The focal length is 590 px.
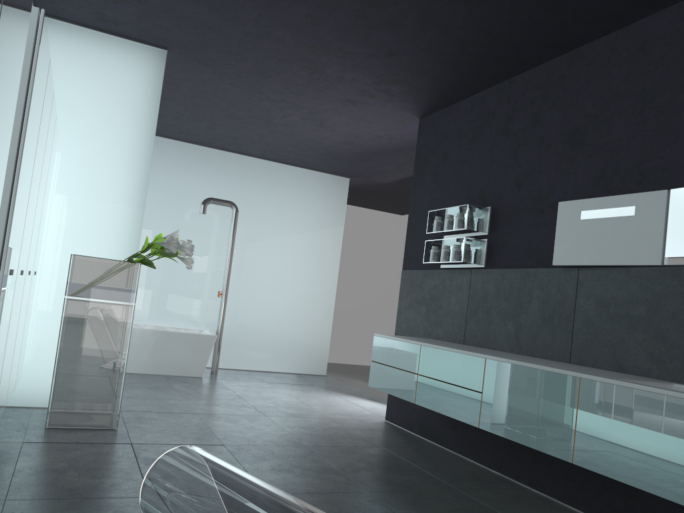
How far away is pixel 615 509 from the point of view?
4.19 metres

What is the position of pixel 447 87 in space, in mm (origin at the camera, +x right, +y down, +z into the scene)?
(1128, -1954, 6349)

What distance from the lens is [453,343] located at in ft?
19.6

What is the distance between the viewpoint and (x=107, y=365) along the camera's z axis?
206 inches

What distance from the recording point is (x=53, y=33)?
5.79 m

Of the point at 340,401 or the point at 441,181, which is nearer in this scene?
the point at 441,181

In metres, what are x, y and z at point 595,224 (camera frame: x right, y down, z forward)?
(1.96, -0.35, 4.58)

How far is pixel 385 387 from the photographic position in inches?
231

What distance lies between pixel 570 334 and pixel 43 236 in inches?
181

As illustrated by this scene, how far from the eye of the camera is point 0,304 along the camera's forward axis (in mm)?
2820

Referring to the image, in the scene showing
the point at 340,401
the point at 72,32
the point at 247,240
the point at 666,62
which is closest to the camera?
the point at 666,62

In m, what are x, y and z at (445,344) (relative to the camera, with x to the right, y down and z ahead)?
(0.97, 0.70, 5.56)

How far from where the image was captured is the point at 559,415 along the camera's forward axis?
150 inches

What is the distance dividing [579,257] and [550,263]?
1.43 ft

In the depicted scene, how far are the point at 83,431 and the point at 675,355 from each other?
183 inches

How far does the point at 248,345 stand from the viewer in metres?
10.5

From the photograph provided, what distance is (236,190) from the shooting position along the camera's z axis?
10425mm

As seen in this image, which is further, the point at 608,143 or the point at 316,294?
the point at 316,294

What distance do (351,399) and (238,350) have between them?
107 inches

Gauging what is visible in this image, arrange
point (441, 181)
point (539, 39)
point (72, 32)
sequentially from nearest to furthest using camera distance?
point (539, 39) → point (72, 32) → point (441, 181)

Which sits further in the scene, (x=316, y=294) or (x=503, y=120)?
(x=316, y=294)

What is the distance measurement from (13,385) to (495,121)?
4955 mm

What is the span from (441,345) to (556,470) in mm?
1370
